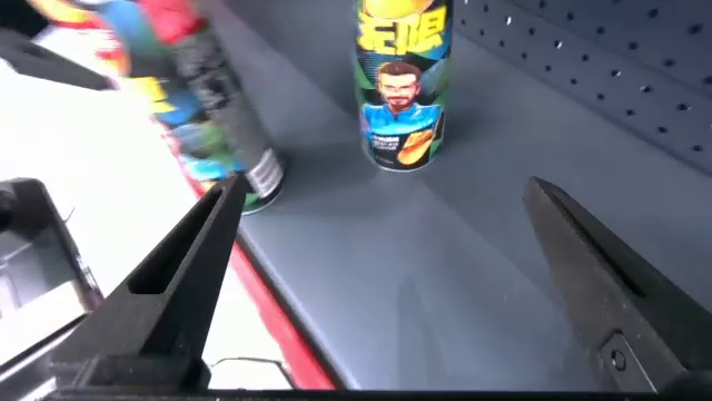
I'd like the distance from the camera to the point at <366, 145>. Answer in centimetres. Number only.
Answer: 28.9
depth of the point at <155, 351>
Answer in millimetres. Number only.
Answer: 67
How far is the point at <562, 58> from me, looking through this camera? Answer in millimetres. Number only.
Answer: 299
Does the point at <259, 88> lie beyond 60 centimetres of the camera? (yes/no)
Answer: No.
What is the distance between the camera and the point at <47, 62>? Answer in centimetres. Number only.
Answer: 24.2
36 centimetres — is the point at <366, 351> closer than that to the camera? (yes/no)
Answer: Yes.
